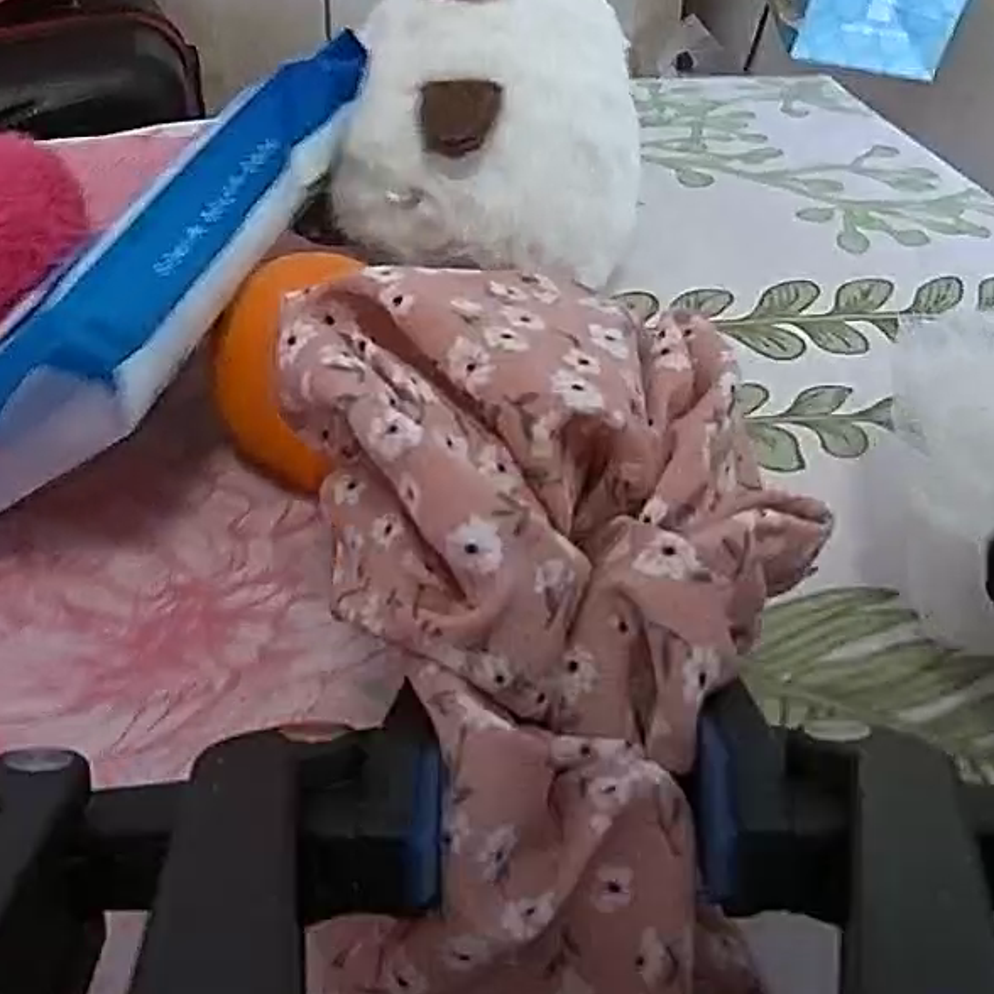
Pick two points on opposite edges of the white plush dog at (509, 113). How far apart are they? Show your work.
Physical span ≈ 5.8 cm
Endpoints: (362, 92), (635, 131)
Apparent span = √((635 - 362)² + (131 - 92)²) = 276 px
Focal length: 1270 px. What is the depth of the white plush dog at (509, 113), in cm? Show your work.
Depth = focal length · physical span / apparent span = 1270 · 5.8 / 276 = 26.7 cm
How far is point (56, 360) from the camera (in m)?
0.169
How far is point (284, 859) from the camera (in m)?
0.083
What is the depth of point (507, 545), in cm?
12.8
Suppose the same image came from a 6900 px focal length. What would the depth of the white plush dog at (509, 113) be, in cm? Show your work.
Depth = focal length · physical span / apparent span = 6900 · 5.8 / 276 = 145.0 cm
